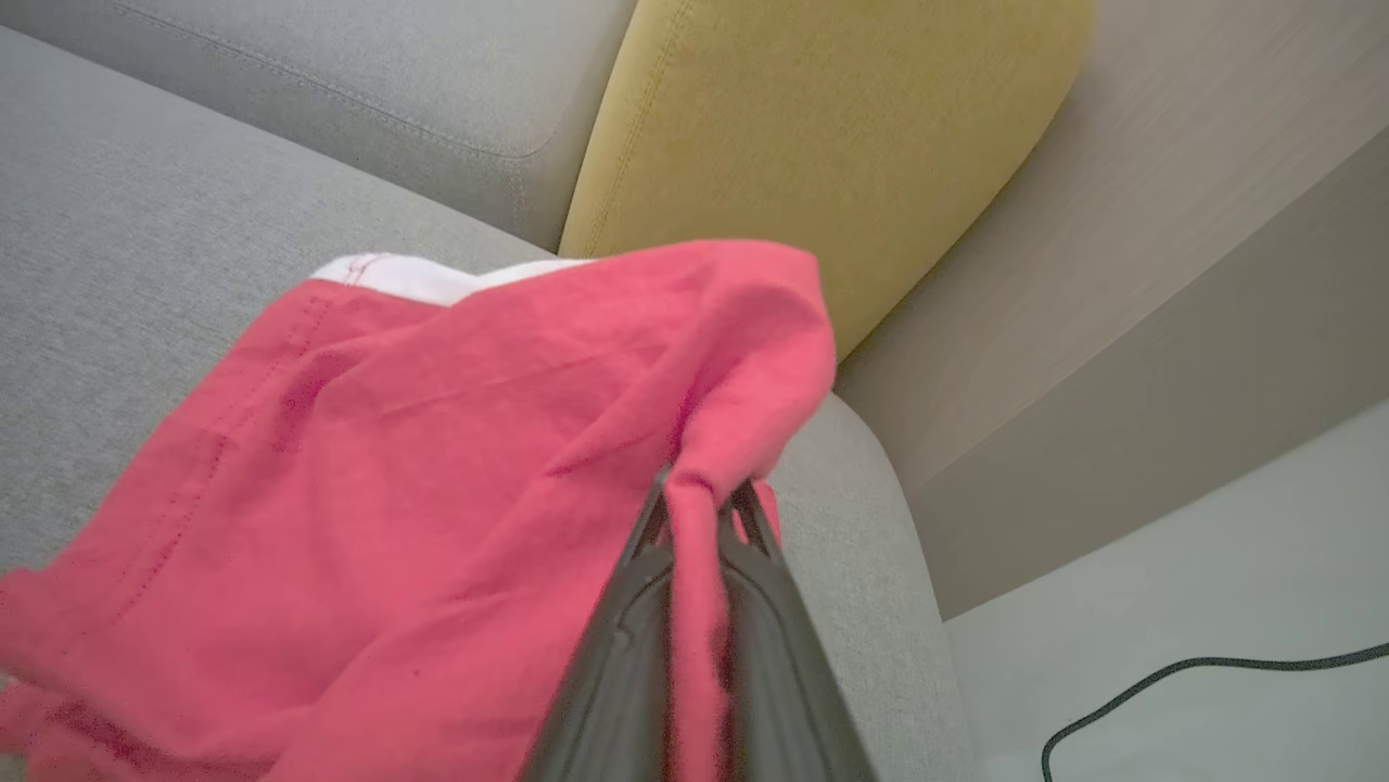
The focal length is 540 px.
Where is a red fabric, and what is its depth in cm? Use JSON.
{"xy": [306, 612], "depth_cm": 11.0}
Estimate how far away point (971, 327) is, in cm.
43.6
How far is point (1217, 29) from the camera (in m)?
0.317
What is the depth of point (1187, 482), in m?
0.440
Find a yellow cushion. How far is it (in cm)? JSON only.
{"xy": [822, 126], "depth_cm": 37.3}
